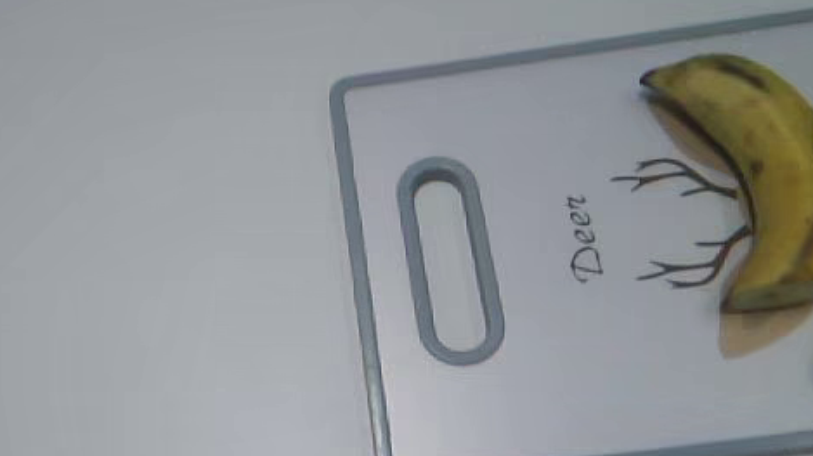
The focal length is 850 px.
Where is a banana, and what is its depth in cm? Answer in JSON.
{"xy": [782, 151], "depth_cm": 37.1}
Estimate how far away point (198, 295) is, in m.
0.416
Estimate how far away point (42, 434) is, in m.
0.401
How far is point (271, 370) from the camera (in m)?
0.400
